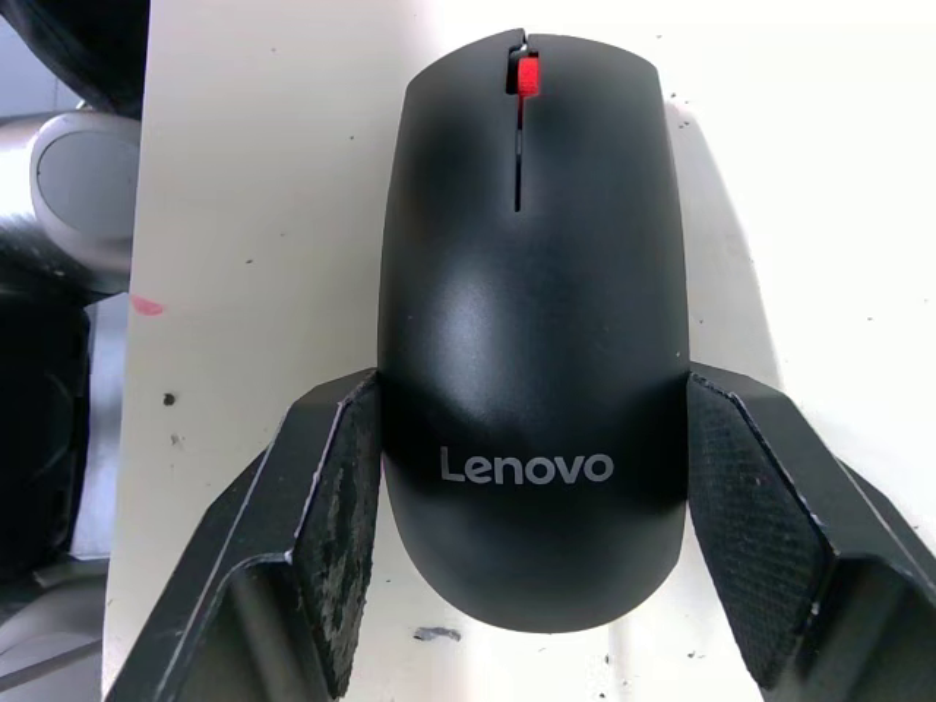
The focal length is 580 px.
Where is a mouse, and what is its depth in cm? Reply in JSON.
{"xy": [534, 328], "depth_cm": 8.6}
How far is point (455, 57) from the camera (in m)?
0.11
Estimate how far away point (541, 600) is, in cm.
8.4
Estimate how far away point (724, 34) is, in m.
0.13
